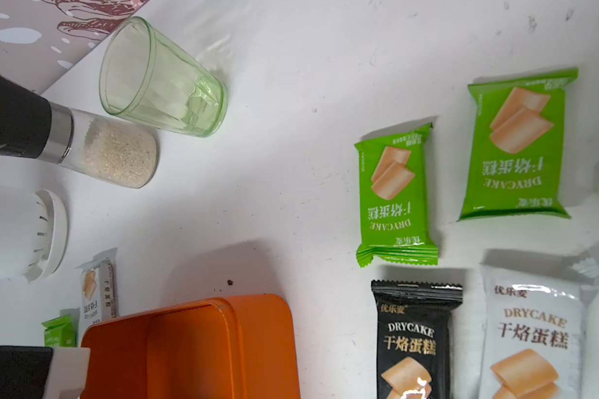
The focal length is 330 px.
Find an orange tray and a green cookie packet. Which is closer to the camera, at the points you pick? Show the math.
Orange tray: pixel (207, 356), depth ≈ 28.7 cm
Green cookie packet: pixel (516, 159), depth ≈ 17.4 cm
Comparison: 17.4 < 28.7
Answer: green cookie packet
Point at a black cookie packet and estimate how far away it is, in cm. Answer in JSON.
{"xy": [415, 307], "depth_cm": 19.1}
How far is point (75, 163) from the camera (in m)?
0.305
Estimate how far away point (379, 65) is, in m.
0.236
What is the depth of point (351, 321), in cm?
22.7
